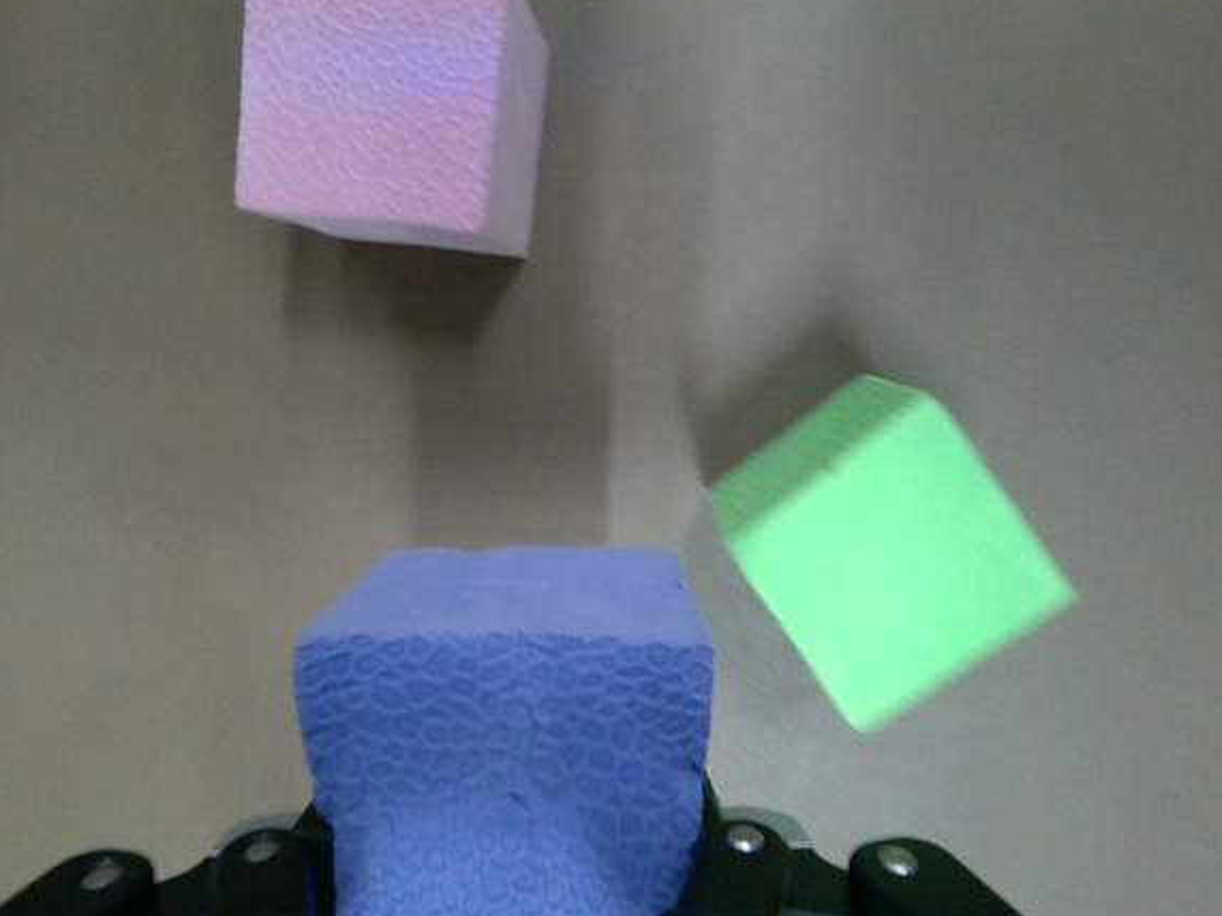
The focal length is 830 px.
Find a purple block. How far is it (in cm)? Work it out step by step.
Location: (506, 700)
Edge pixels: (309, 758), (705, 758)
Apparent size = 705 - 309 = 396 px
Physical size ~ 5.5 cm
Distance = focal length * physical size / apparent size = 830 * 5.5 / 396 = 11.5 cm
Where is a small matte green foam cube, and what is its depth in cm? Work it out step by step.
Location: (872, 529)
Edge pixels: (779, 620), (989, 473)
Apparent size = sqrt((989 - 779)**2 + (620 - 473)**2) = 256 px
Physical size ~ 5.9 cm
Distance = focal length * physical size / apparent size = 830 * 5.9 / 256 = 19.1 cm
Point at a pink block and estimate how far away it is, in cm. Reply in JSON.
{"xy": [392, 65], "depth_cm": 18.5}
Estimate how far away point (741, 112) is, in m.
0.238
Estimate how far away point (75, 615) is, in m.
0.280
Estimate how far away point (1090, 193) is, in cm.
23.3
